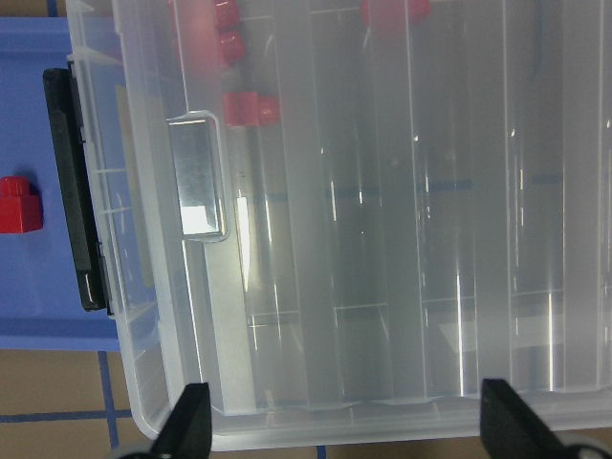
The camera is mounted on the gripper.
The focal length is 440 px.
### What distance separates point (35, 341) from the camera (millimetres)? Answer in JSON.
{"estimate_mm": 469}

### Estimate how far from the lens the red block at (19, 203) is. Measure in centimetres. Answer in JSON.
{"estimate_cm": 44.0}

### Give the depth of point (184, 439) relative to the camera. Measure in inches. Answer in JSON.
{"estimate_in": 4.6}

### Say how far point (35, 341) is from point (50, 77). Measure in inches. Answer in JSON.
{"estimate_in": 11.7}

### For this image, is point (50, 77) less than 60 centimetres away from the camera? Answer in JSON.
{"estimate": true}

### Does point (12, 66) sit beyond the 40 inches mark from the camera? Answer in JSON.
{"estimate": false}

